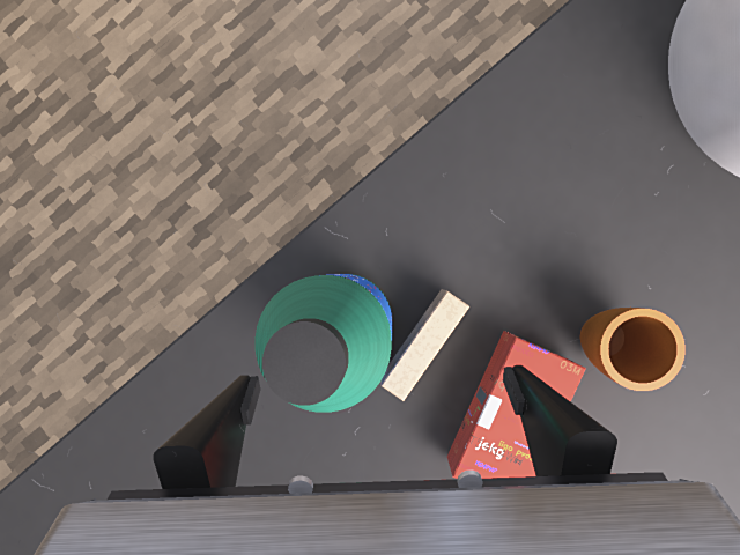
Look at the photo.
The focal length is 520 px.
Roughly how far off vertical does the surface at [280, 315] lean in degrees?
29
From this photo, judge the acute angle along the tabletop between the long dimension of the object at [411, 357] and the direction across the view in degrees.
55
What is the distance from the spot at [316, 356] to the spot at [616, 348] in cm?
23.2
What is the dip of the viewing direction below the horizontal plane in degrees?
87
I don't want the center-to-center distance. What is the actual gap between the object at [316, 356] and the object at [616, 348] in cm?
11.4
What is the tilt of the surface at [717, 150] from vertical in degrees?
6
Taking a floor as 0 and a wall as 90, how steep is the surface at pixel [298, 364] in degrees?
0
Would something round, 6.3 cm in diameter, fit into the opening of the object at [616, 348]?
nope
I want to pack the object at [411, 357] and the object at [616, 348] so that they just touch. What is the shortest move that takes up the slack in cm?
7.1
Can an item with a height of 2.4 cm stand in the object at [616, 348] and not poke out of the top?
yep
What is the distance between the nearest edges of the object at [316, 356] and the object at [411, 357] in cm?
0.9
